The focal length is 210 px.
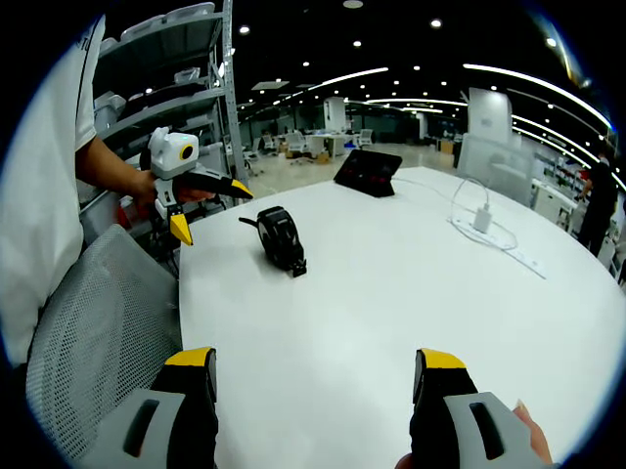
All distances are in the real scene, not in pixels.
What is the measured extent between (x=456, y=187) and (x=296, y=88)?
18.431 feet

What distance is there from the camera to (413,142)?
16.174ft

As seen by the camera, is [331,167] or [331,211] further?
[331,167]

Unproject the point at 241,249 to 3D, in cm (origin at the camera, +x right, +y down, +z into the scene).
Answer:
(-14.5, 0.3, 38.2)

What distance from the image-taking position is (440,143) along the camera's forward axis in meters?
4.365

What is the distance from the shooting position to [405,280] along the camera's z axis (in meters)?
0.279

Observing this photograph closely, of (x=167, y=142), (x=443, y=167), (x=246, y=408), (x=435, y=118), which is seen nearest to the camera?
(x=246, y=408)

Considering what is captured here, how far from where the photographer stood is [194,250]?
15.55 inches

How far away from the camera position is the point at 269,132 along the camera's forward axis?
498.3cm

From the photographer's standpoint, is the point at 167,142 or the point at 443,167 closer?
the point at 167,142

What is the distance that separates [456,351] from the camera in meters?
0.174

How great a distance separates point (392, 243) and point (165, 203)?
0.378 m

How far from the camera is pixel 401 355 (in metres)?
0.186

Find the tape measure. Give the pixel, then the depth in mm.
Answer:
(282, 237), 295 mm

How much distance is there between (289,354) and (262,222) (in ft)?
0.648

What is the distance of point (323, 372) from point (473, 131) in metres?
5.742

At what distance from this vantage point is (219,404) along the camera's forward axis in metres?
0.145

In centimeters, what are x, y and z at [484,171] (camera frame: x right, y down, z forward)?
(90.3, -41.2, 77.9)

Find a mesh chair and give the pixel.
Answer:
(93, 342)
